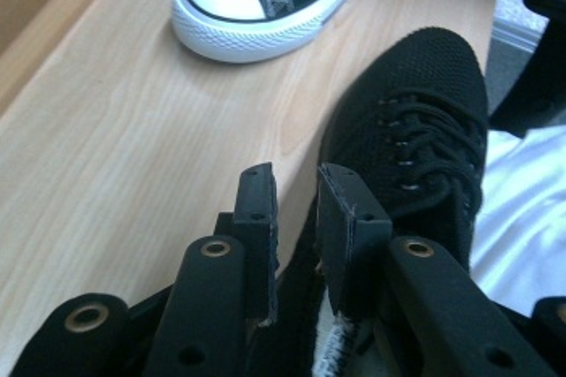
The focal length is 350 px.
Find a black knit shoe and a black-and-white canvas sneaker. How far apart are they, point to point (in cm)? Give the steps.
Black knit shoe: pixel (405, 136), depth ≈ 15.3 cm
Black-and-white canvas sneaker: pixel (241, 25), depth ≈ 23.3 cm
Difference in the image plane ≈ 11.4 cm
Depth difference = 23.3 - 15.3 = 8.0 cm
Total distance = √(difference in the image plane² + depth difference²) = √(11.4² + 8.0²) = 13.9 cm
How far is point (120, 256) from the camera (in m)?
0.211
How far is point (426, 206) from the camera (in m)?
0.118
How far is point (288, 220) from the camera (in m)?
0.227
